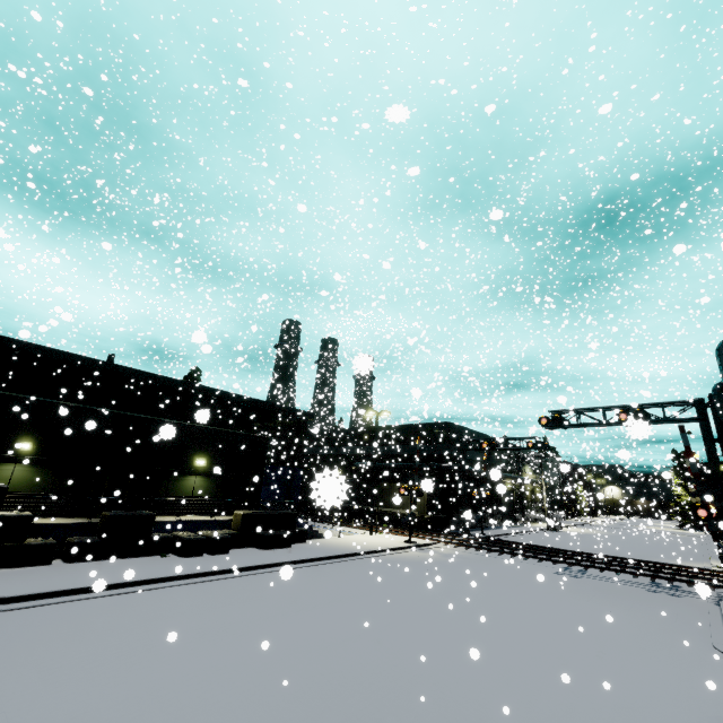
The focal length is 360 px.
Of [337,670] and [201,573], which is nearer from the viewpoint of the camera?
[337,670]

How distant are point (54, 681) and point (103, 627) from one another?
2757 millimetres

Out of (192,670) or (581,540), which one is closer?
(192,670)

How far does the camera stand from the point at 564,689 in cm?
788

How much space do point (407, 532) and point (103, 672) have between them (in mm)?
27335

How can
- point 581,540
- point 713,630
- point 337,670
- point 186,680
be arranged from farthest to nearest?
point 581,540
point 713,630
point 337,670
point 186,680

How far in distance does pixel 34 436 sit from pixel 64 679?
42.8ft

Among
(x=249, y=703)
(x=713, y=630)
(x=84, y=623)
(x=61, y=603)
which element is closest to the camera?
(x=249, y=703)

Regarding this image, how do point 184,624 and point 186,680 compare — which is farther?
point 184,624

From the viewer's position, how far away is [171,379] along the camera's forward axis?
91.9 ft

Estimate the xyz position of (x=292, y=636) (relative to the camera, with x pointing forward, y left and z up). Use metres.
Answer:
(9.63, 1.85, -7.33)

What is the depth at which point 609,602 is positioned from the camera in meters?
15.0

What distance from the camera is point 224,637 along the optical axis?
9.30 m

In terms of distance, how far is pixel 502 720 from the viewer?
21.9 feet

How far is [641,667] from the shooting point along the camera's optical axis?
9234 millimetres

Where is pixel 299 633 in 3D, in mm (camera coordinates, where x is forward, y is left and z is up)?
(9875, 1682, -7422)

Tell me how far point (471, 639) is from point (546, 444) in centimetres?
2587

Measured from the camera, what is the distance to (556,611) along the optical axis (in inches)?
524

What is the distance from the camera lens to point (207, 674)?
7.49 metres

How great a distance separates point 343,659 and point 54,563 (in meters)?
13.0

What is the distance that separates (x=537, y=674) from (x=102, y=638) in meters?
10.4

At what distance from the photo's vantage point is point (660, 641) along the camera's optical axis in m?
11.1

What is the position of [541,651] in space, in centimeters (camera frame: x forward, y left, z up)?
(978, -488, -784)
